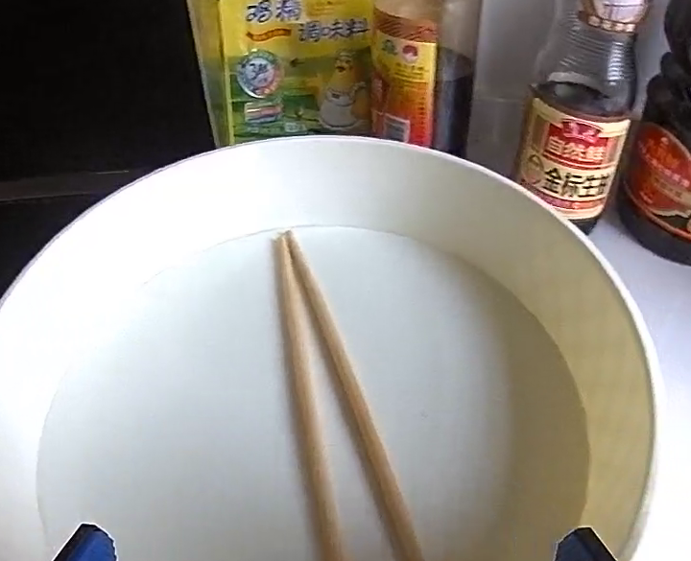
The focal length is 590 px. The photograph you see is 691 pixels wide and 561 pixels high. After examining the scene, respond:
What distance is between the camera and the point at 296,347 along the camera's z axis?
11.34 inches

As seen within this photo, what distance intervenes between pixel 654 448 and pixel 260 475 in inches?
6.37

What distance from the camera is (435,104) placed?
0.35 m

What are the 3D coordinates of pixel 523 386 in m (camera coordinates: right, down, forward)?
(0.086, 0.050, 0.273)

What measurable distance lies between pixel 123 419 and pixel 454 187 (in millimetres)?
209

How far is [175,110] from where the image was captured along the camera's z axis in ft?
1.32

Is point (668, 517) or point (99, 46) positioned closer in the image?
point (668, 517)

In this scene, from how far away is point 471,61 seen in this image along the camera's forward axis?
0.34 meters

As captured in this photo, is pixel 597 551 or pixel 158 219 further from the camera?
pixel 158 219

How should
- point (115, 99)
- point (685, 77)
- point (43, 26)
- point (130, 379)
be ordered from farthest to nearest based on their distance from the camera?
point (115, 99)
point (43, 26)
point (685, 77)
point (130, 379)

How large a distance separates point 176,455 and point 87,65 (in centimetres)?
28.7

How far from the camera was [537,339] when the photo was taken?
29.2 cm

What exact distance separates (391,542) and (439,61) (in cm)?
26.0

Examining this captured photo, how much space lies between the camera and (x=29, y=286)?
0.26m

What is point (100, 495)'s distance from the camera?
235mm

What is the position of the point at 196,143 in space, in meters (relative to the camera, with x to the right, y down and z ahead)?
(-0.109, -0.104, 0.421)

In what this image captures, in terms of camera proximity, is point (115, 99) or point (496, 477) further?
point (115, 99)

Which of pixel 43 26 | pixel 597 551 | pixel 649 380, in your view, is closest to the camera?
pixel 597 551

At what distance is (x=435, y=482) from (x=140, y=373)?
155 mm

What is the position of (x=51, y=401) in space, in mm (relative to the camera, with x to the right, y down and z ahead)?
(-152, 58, 271)

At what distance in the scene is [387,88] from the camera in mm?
353

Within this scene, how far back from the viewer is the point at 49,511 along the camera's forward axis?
229 mm

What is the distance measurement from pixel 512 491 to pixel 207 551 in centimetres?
13.2
